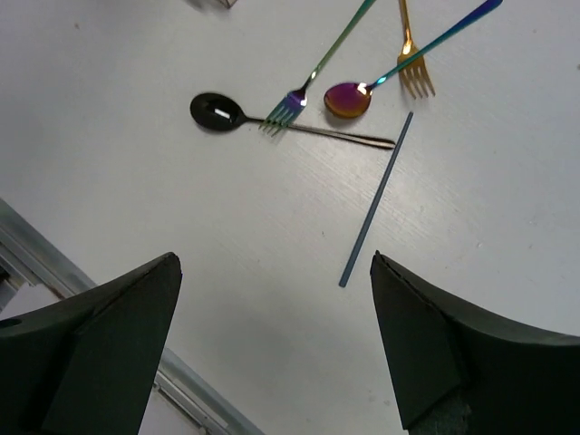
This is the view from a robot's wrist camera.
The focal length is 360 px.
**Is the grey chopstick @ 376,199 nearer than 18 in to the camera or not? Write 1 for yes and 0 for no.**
1

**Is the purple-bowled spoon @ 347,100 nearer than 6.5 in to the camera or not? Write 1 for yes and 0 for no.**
0

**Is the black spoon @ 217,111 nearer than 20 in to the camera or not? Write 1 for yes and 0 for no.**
1

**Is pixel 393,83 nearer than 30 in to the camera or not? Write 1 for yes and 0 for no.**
1

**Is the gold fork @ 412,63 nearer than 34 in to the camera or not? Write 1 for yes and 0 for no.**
1

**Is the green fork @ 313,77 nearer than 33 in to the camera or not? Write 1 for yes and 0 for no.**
1

